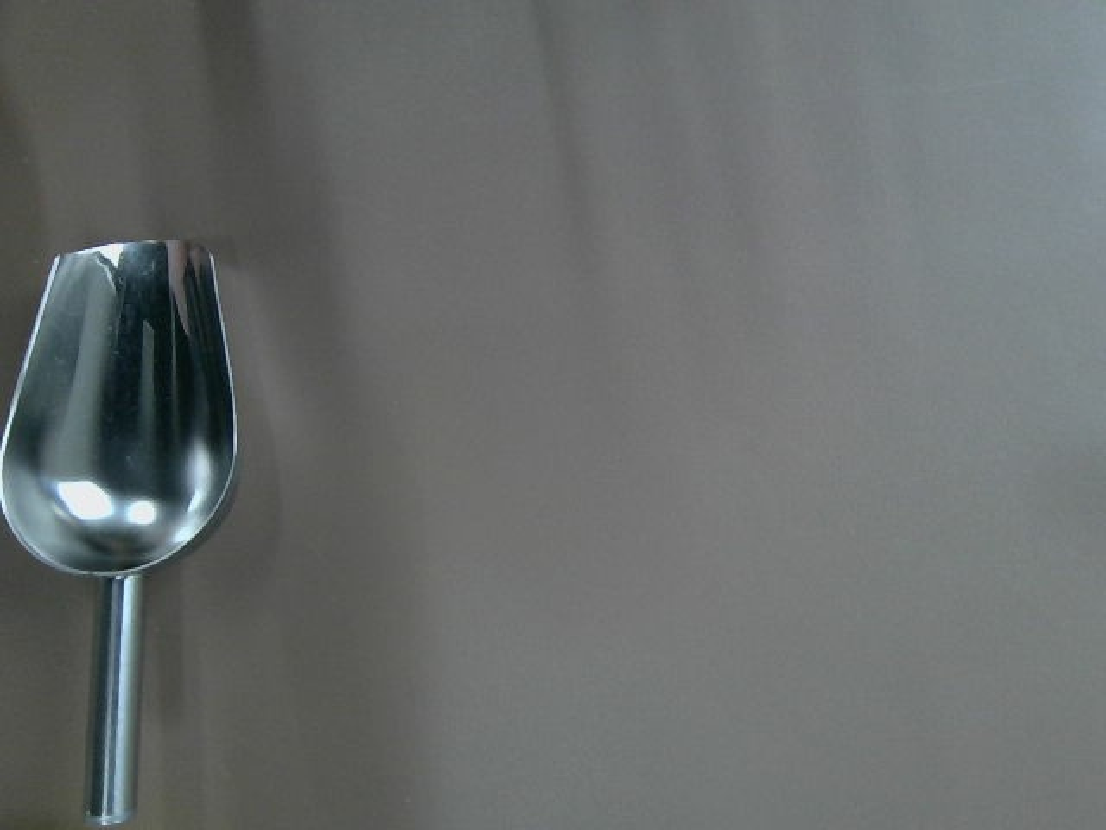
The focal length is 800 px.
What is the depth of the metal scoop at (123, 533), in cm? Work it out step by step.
Physical size ≈ 7.7 cm
Edge pixels: (12, 533), (206, 533)
Size in the image = 206 − 12 = 194 px
Distance = focal length × physical size / size in the image = 800 × 7.7 / 194 = 31.8 cm
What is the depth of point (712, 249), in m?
0.364
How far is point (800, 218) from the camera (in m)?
0.364
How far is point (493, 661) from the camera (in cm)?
36.2
